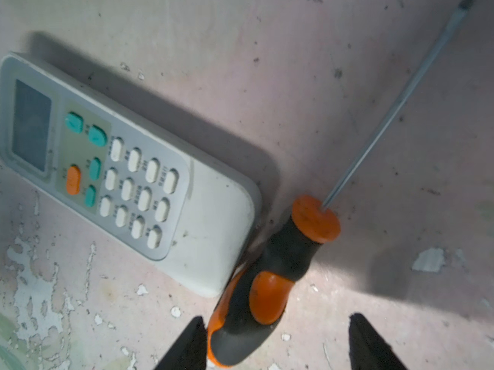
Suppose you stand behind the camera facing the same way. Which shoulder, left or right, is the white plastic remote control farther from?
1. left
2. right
2

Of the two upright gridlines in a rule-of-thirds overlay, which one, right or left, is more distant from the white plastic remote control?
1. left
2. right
2

